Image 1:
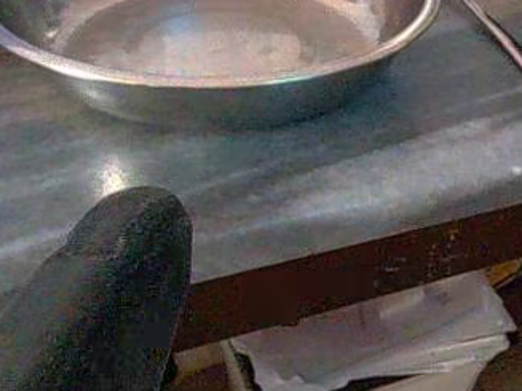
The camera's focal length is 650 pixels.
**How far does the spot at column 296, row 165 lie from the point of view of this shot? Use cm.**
roughly 20.4 centimetres

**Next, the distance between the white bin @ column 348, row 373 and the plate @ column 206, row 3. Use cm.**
roughly 51.1 centimetres

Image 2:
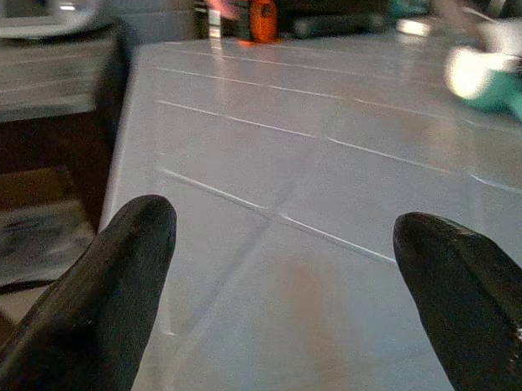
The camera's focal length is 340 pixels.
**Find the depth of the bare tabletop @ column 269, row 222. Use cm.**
roughly 20.3 centimetres

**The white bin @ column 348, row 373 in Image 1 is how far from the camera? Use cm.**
roughly 69.4 centimetres

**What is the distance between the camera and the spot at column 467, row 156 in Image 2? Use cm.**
roughly 26.4 centimetres

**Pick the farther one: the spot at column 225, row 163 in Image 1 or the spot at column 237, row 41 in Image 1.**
the spot at column 237, row 41 in Image 1

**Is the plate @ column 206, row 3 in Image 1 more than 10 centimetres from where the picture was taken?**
yes

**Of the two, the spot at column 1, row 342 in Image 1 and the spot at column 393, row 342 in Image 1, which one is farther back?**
the spot at column 393, row 342 in Image 1

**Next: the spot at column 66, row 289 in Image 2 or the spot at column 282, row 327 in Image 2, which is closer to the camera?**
the spot at column 66, row 289 in Image 2

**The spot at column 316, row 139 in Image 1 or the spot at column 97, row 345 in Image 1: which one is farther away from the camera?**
the spot at column 316, row 139 in Image 1

